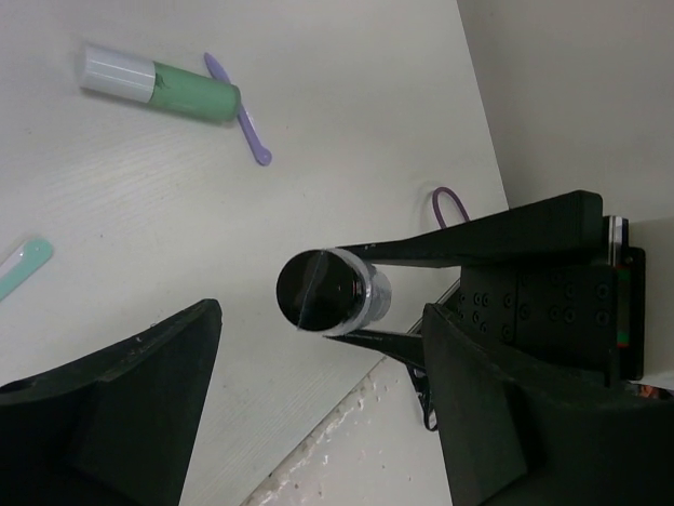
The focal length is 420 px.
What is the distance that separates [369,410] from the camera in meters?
0.494

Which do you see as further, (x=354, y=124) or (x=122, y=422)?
(x=354, y=124)

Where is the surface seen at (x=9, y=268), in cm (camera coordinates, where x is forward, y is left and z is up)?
(26.7, 21.1, -1.0)

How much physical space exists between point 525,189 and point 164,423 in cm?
79.0

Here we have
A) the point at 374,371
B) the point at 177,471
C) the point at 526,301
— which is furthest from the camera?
the point at 374,371

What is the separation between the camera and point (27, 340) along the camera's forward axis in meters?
0.275

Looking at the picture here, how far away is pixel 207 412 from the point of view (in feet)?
1.180

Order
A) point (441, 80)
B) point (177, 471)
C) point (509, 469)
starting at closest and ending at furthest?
point (509, 469)
point (177, 471)
point (441, 80)

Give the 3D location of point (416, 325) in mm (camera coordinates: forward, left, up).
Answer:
(553, -104, -96)

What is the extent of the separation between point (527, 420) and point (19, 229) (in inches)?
12.51

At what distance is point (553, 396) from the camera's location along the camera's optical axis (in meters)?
0.066

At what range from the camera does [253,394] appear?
39.0 centimetres

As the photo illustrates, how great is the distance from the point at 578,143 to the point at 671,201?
0.158m

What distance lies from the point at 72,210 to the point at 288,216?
187 mm

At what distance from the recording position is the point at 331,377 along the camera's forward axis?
45.4cm

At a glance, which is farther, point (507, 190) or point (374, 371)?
point (507, 190)

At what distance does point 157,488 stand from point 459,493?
0.074 meters

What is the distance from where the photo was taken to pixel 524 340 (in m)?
0.190

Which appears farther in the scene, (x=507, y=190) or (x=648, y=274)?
(x=507, y=190)

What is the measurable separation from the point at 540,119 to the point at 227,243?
1.899 feet

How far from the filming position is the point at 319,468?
0.441 metres

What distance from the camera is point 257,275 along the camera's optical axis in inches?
15.55

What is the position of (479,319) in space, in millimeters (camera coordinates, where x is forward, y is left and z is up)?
(223, -75, -35)
